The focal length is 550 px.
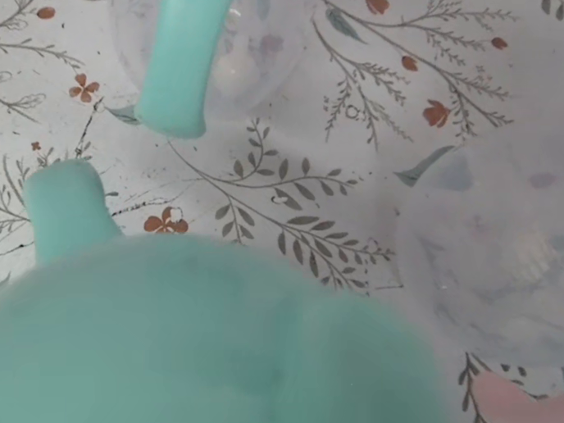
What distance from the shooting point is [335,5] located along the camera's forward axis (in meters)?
0.267

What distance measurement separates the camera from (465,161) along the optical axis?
25.9 cm

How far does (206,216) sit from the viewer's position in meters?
0.231

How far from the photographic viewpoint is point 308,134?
0.821ft

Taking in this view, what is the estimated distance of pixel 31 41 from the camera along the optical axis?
0.746ft

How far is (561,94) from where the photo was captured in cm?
28.4

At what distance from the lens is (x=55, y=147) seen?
22.1 centimetres

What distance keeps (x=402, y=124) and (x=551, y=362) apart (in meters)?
0.109

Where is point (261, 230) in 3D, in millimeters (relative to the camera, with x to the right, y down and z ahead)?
(-11, 7, 235)

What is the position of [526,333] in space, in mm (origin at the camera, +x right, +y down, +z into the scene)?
(96, 46, 254)

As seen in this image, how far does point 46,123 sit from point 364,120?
0.460ft

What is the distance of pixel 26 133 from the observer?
219 mm

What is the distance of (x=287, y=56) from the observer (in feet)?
0.819

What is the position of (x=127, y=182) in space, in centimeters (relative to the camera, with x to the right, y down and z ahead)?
(-6.7, -1.2, 22.6)
